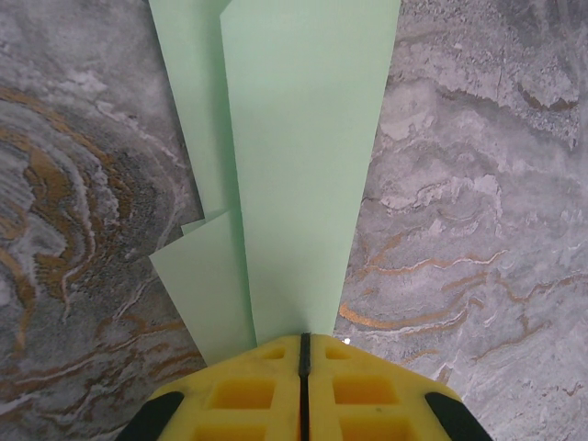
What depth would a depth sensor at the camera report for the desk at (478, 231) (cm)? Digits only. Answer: 12
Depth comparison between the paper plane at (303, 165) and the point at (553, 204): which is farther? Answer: point at (553, 204)
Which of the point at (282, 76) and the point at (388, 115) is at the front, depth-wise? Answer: point at (282, 76)
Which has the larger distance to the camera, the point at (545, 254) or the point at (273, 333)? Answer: point at (545, 254)
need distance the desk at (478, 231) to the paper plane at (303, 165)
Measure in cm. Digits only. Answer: 8
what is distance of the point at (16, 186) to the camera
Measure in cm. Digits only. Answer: 7
